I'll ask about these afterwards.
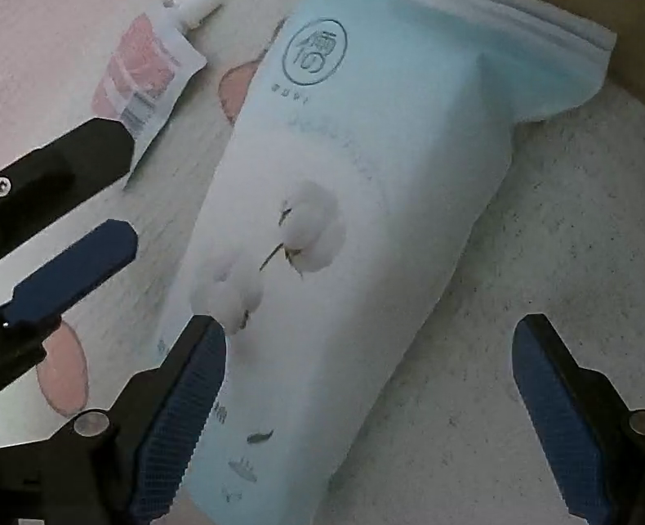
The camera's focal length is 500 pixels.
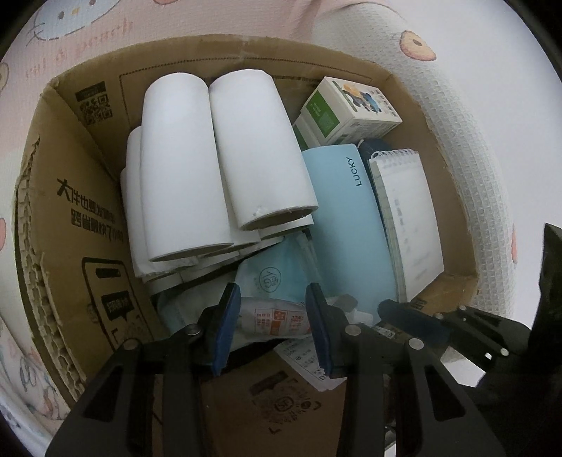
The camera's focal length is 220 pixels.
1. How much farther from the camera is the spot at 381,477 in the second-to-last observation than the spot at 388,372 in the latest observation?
11.4 cm.
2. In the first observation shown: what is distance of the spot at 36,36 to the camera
29.1 cm.
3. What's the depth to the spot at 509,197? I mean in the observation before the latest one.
15.7 cm.
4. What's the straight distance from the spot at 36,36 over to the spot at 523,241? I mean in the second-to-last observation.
34.0 cm.
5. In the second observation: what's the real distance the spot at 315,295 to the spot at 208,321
5.3 cm.
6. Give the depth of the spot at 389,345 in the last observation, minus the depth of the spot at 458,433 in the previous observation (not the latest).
-9.5 cm.
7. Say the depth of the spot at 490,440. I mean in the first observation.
15.7 cm.
